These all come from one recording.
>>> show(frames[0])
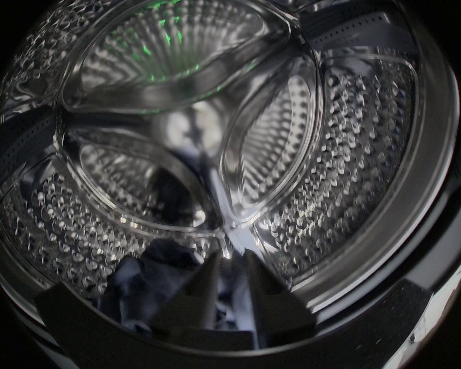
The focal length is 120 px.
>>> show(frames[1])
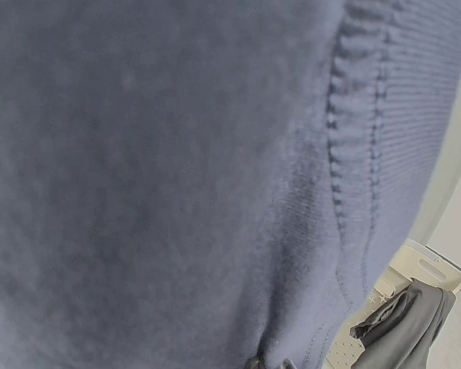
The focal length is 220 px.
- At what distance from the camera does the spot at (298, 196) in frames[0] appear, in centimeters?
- 25.7 centimeters
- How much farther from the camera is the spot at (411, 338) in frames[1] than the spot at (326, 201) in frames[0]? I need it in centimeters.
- 6.7 centimeters
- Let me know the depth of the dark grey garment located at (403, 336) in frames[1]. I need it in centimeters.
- 27.0 centimeters
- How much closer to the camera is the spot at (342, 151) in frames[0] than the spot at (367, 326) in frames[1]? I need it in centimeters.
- 16.6 centimeters
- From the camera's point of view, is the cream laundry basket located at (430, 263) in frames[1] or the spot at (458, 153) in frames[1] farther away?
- the spot at (458, 153) in frames[1]
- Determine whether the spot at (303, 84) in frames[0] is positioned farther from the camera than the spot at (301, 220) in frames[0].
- no
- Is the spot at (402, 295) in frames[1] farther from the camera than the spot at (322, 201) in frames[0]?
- yes
